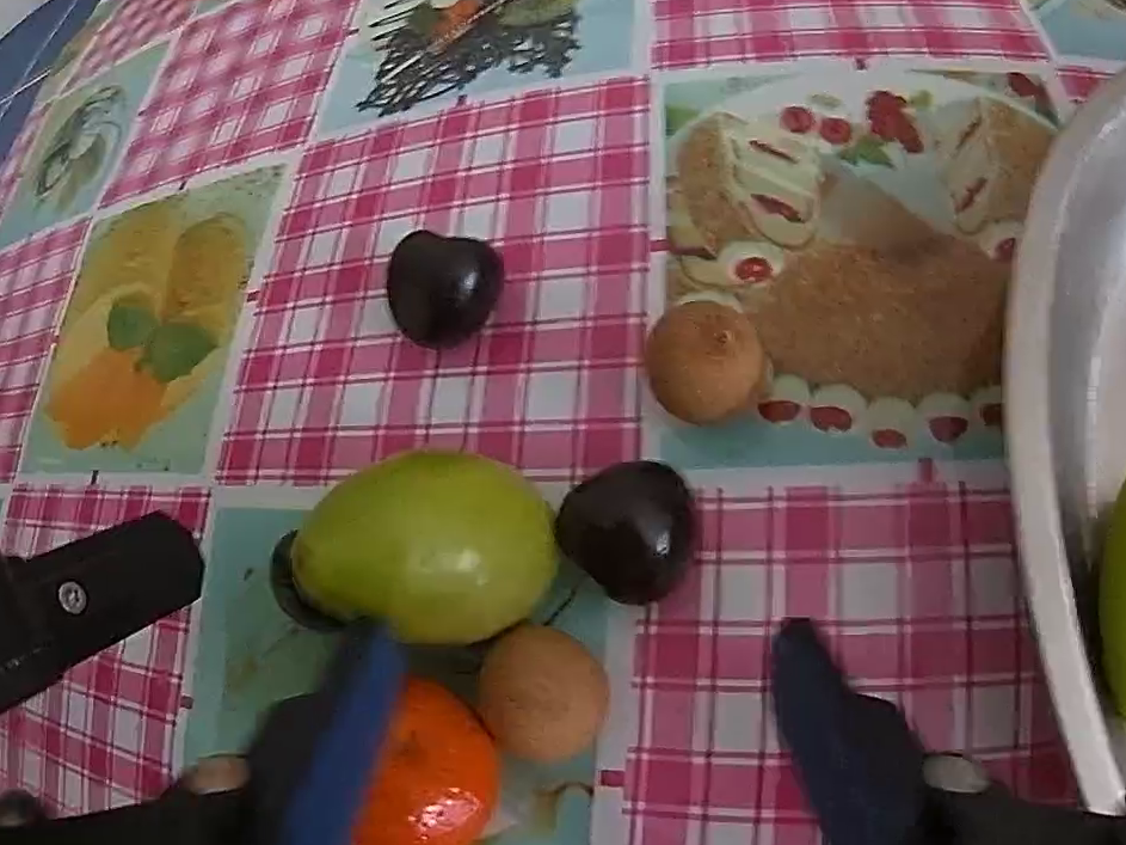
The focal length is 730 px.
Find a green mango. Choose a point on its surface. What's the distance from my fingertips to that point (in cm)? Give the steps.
Where the fingertips would meet: pixel (583, 645), depth ~ 12.9 cm
Green mango: pixel (437, 546), depth ~ 12.3 cm
Forward = object depth - fingertip depth = 12.3 - 12.9 = -0.6 cm
Right of the fingertips ~ -2.5 cm
Down from the fingertips ~ -1.9 cm
Distance = sqrt(forward**2 + right**2 + down**2) = sqrt((-0.6)**2 + (-2.5)**2 + (-1.9)**2) = 3.2 cm
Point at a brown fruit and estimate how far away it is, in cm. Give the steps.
Location: (543, 686)
Edges: (479, 674), (604, 716)
Size in pixels = sqrt((604 - 479)**2 + (716 - 674)**2) = 132 px
Physical size ~ 2.4 cm
Depth = focal length * physical size / size in pixels = 730 * 2.4 / 132 = 13.3 cm
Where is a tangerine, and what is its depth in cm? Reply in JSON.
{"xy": [431, 800], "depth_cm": 11.9}
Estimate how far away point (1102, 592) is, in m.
0.11
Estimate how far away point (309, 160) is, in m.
0.23
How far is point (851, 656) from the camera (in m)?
0.13
